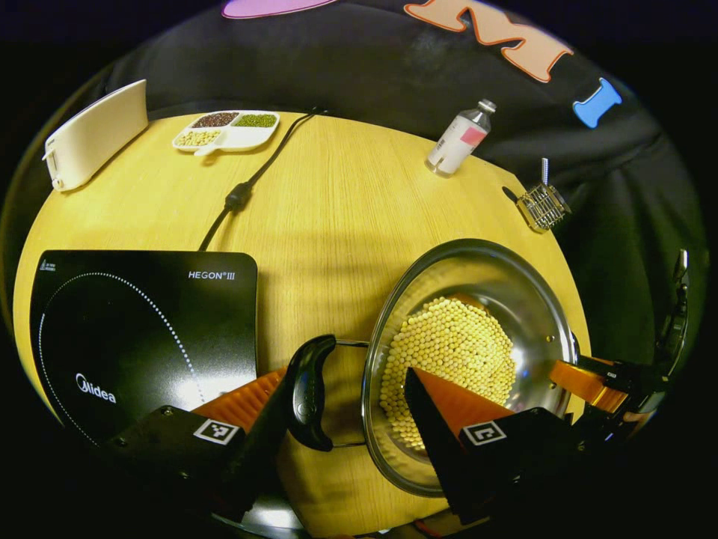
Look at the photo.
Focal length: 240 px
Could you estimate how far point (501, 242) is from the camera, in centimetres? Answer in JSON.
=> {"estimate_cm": 33.0}
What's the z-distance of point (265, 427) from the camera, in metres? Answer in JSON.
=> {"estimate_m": 0.077}
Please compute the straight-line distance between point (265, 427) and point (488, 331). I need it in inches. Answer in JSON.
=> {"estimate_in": 8.8}
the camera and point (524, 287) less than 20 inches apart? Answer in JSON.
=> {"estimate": true}
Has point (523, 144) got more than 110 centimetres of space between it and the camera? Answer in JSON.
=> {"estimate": false}
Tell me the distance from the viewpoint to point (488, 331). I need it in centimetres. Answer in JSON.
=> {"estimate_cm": 21.6}
